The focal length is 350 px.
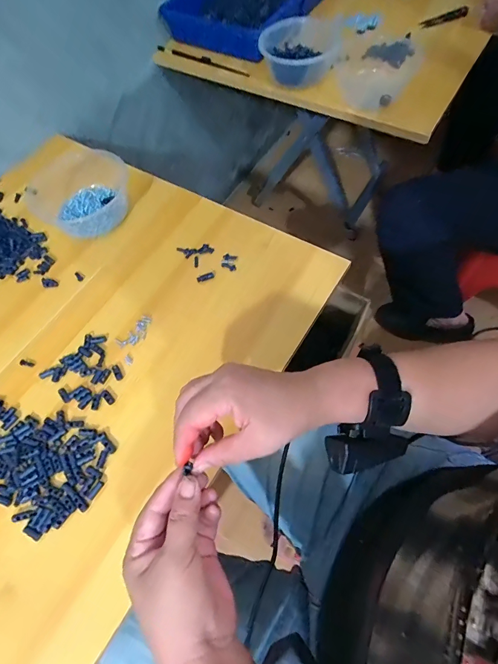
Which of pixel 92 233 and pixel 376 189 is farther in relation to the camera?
pixel 376 189

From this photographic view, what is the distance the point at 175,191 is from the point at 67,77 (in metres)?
0.304

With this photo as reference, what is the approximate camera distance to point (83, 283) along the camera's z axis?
1.545 feet

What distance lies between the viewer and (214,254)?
476 mm

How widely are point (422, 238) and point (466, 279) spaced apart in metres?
0.150

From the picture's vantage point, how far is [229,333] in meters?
0.432

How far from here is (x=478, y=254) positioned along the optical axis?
26.96 inches

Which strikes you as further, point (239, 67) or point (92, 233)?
point (239, 67)

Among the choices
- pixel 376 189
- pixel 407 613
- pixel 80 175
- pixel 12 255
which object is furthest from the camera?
pixel 376 189

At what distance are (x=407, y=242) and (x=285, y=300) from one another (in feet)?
1.418

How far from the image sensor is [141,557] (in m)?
0.253

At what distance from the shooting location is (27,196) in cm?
54.3

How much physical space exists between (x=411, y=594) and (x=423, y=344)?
0.787m

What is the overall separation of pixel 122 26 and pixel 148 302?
1.729 feet

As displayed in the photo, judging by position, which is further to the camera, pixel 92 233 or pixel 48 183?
pixel 48 183

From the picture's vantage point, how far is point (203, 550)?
28.5cm

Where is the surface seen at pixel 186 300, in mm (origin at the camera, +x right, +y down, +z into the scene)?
(-81, -40, 450)

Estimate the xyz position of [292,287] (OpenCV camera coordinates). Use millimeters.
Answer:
(55, -56, 439)

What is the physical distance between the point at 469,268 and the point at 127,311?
68.3cm

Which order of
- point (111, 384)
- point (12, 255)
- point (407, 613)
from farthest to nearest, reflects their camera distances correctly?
point (12, 255)
point (111, 384)
point (407, 613)

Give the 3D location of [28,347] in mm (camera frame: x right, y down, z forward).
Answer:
(-277, 19, 435)

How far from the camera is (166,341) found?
1.412 feet

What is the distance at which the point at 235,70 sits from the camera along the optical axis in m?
0.626
